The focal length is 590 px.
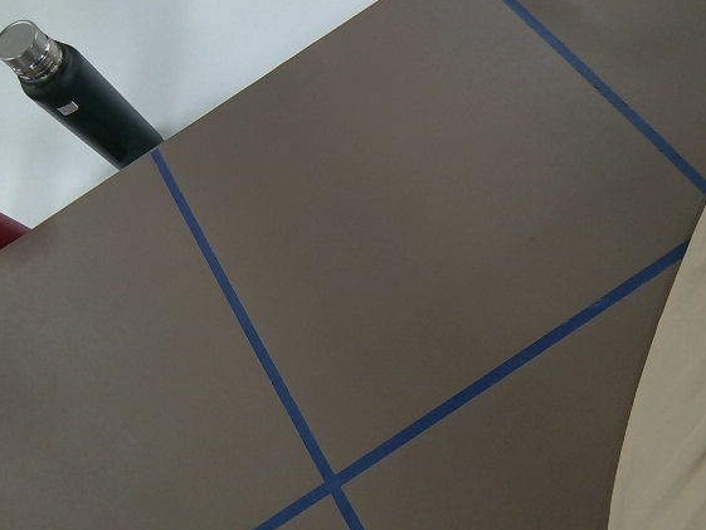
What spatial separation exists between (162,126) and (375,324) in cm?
41.7

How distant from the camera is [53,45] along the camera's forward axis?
593 mm

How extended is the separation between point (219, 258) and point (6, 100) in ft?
1.543

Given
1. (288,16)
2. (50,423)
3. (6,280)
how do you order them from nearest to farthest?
(50,423)
(6,280)
(288,16)

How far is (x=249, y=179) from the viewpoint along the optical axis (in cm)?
60.4

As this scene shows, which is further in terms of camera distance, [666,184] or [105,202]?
[105,202]

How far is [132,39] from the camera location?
0.807m

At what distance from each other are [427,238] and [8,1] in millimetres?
782

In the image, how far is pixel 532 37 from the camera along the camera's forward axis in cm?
58.5

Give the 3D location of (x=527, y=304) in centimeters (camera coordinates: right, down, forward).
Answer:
(14.9, 3.3, 50.1)

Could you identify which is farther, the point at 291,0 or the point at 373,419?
the point at 291,0

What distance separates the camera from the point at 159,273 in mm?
590

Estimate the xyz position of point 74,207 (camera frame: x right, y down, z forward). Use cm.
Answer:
(-30.6, -6.4, 64.3)

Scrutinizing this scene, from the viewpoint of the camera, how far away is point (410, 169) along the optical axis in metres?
0.568

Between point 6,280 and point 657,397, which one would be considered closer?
point 657,397

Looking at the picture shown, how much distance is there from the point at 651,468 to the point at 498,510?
117 millimetres

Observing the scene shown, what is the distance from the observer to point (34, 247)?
2.086 feet

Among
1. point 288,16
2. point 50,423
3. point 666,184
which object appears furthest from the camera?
point 288,16

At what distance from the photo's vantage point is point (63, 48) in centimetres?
60.5

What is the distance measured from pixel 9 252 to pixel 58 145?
185 millimetres

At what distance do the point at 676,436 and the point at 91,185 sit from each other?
716 mm

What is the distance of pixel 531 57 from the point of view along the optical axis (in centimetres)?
57.8

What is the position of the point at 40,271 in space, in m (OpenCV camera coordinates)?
(-0.333, 0.007, 0.623)
